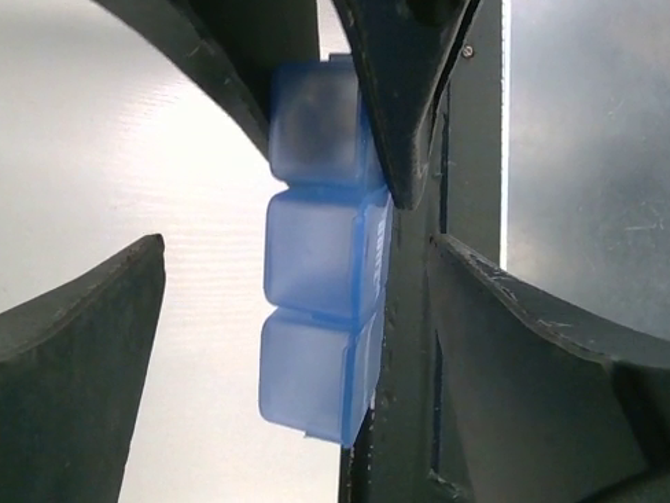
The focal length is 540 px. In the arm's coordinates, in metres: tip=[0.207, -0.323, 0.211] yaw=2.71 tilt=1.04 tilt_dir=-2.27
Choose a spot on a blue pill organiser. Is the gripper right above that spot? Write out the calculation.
Blue pill organiser: pixel (330, 223)
Going straight down, the gripper lands at: (295, 246)
Error right in the picture ≈ -0.008 m (measured parallel to the ground, though from here the point appears right of the landing spot)
Error up in the picture ≈ 0.006 m
Picture right, in the arm's axes = (cos(yaw), sin(yaw)) = (cos(2.71), sin(2.71)) = (-0.908, 0.418)
Picture up, in the arm's axes = (-sin(yaw), cos(yaw)) = (-0.418, -0.908)
Move = error right × picture right + error up × picture up = -0.008 × (-0.908, 0.418) + 0.006 × (-0.418, -0.908) = (0.005, -0.009) m
Goal = tip + move = (0.207, -0.323) + (0.005, -0.009) = (0.212, -0.332) m
Length of the move = √(0.005² + (-0.009)²) = 0.010 m
Lined up (within 0.02 m)? 0.010 < 0.02, so yes
